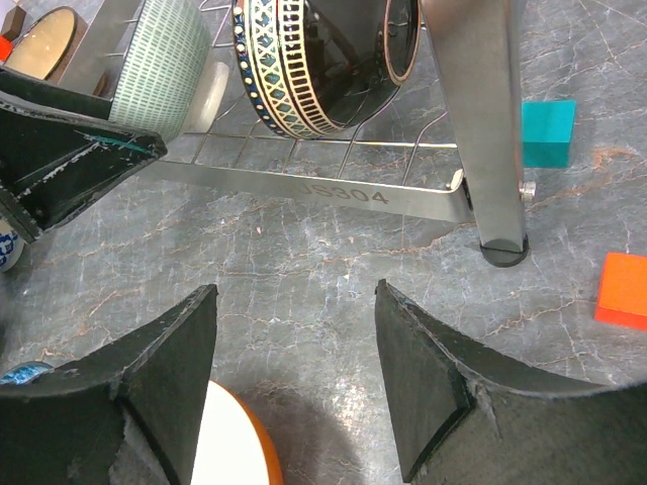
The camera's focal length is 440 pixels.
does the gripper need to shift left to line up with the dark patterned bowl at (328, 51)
Nope
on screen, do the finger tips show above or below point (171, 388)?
Above
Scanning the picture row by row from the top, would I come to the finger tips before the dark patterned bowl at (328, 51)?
Nope
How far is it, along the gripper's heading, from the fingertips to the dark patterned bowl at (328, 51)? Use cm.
~10.2 cm
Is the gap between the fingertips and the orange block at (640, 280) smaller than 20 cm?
Yep
